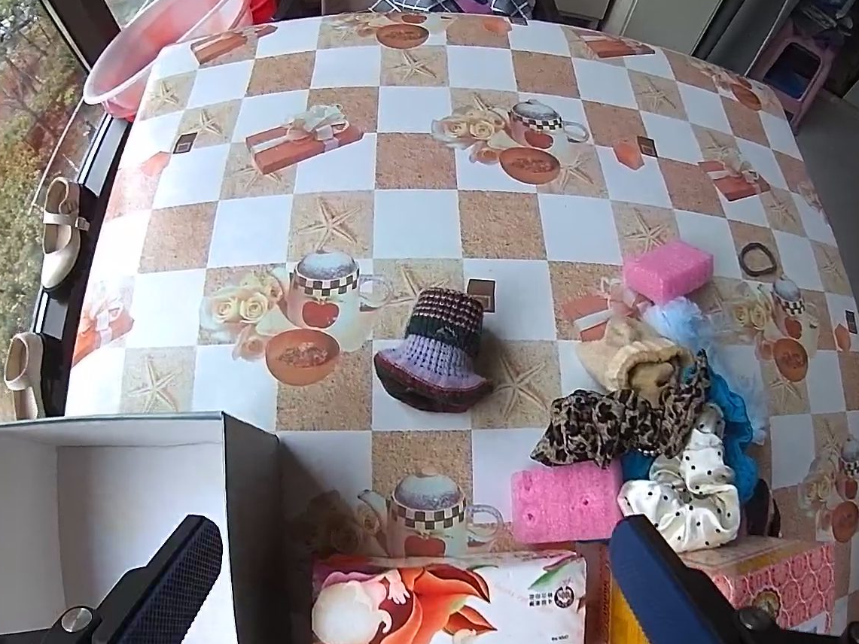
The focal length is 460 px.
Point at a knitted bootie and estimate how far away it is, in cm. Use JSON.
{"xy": [437, 356], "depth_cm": 28.5}
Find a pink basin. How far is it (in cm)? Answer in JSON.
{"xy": [170, 31], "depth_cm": 68.2}
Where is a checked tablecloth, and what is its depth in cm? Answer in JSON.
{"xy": [501, 99], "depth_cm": 39.7}
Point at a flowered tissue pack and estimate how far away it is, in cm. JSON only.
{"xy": [447, 627], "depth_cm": 22.0}
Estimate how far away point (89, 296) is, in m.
0.314
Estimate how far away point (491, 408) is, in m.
0.319
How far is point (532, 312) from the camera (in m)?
0.341
